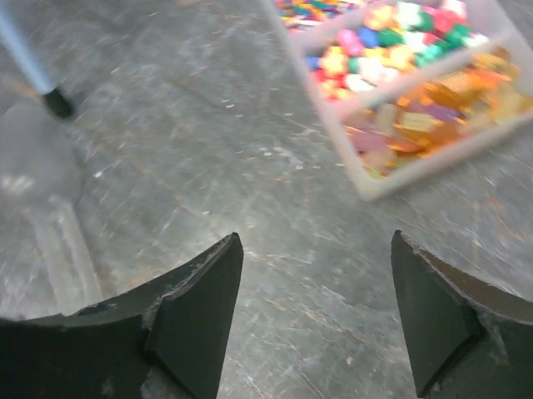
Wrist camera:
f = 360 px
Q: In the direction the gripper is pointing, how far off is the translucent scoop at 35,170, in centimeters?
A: 14.1
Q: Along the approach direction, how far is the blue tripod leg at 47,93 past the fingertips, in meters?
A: 0.186
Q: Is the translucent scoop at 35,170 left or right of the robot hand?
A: left
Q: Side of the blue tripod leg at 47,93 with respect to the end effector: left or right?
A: left
